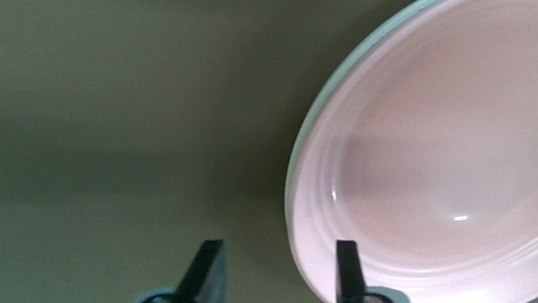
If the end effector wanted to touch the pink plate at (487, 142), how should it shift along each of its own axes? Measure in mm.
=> Right by 99 mm, up by 33 mm and forward by 62 mm
